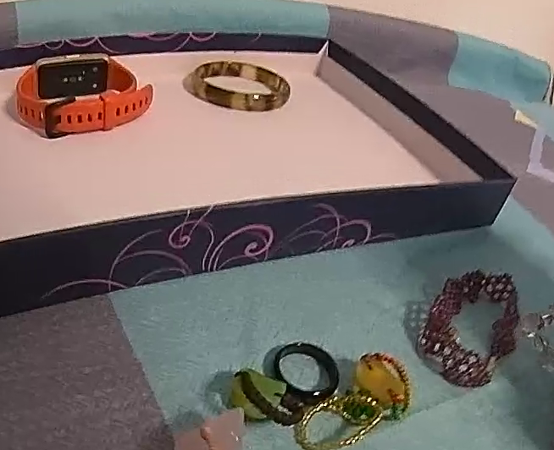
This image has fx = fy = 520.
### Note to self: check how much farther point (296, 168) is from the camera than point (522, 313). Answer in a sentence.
It's 4.6 cm deeper.

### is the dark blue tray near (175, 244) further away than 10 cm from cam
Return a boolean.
True

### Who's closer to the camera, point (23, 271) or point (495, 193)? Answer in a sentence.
Point (23, 271) sits closer.

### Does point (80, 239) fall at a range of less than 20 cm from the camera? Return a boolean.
True

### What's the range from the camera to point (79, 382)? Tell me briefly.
Somewhere near 14.0 cm.

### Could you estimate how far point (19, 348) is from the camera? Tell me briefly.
Roughly 14.4 cm from the viewpoint.

